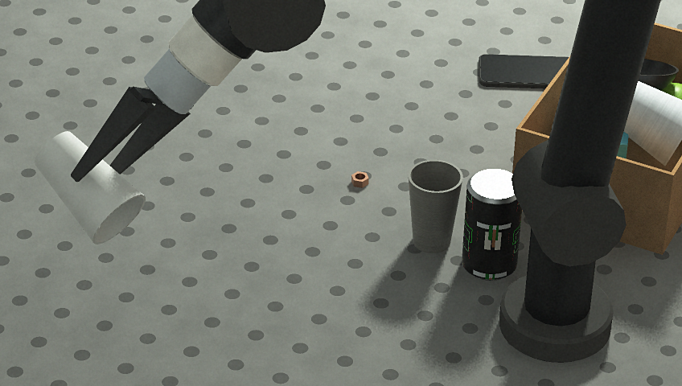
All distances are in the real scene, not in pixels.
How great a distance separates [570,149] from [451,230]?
321mm

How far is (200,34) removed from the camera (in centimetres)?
219.4

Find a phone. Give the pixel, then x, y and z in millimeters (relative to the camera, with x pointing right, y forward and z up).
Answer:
[519, 70], at (238, 2952, 164)

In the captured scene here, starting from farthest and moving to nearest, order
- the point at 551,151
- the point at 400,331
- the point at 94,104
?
1. the point at 94,104
2. the point at 400,331
3. the point at 551,151

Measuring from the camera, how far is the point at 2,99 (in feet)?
9.477

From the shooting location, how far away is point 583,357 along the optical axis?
8.203ft

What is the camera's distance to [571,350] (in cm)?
248.7

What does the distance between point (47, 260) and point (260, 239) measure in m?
0.256

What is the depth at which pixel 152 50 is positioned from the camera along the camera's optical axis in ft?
9.799

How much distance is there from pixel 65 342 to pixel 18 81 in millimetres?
531

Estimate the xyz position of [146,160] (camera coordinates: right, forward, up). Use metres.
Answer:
(-0.245, 2.789, 0.041)

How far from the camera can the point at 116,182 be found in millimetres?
2238

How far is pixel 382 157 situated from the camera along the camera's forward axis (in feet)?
9.202

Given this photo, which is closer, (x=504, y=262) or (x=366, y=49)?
(x=504, y=262)

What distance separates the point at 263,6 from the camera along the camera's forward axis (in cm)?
216.1

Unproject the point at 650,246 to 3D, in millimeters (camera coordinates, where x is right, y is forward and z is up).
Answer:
(373, 2661, -64)

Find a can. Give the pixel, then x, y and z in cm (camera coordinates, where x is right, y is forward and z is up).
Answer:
(490, 226), at (17.4, 256.0, -3.9)

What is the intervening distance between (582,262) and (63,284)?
2.018 feet

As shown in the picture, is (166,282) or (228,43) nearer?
(228,43)
